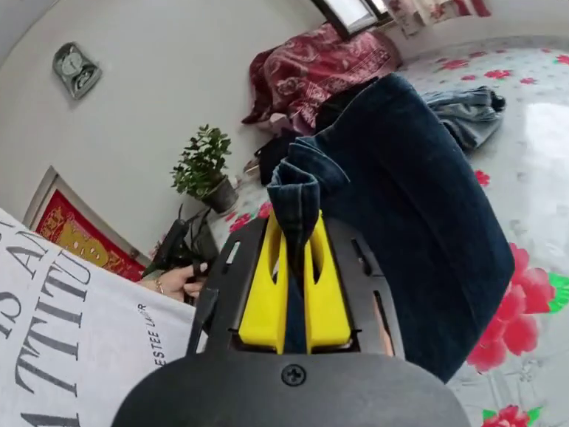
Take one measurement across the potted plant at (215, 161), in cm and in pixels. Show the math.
True size ≈ 42.0 cm
Opposite edges: (197, 199), (228, 137)
Size in pixels = √((228 - 197)² + (199 - 137)²) = 69 px
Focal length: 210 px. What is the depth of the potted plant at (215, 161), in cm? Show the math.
Distance from the camera = focal length × true size / size in pixels = 210 × 42.0 / 69 = 127.8 cm
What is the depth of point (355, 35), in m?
1.409
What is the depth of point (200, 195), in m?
1.231
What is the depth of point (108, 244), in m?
1.479
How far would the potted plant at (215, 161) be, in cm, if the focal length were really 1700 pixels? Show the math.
Distance from the camera = focal length × true size / size in pixels = 1700 × 42.0 / 69 = 1034.8 cm
